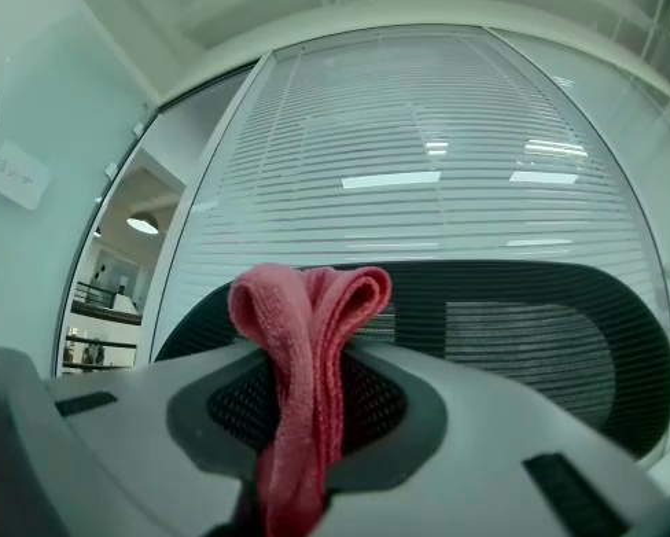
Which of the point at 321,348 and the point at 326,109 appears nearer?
the point at 321,348

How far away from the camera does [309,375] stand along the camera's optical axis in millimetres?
75

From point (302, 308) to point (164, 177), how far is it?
6.725 feet

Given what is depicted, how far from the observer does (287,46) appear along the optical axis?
0.646 metres

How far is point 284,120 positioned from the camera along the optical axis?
19.35 inches

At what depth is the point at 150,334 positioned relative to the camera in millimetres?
330

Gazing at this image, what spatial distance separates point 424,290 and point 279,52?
4.115ft

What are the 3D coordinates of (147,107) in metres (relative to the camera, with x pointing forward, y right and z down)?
(0.766, -1.224, -1.014)

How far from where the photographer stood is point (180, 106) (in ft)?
2.822

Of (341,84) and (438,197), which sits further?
(341,84)

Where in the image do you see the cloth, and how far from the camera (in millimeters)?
(308,356), 75 millimeters

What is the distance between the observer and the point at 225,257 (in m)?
0.374

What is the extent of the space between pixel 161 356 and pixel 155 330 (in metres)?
0.354

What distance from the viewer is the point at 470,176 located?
33.1 centimetres

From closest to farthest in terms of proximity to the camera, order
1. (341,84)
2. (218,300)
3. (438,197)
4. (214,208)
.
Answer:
(218,300)
(438,197)
(214,208)
(341,84)

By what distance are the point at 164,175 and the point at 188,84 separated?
2.720ft

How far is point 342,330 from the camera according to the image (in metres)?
0.085

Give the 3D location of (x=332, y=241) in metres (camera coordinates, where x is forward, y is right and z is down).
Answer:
(0.349, -0.003, -0.047)
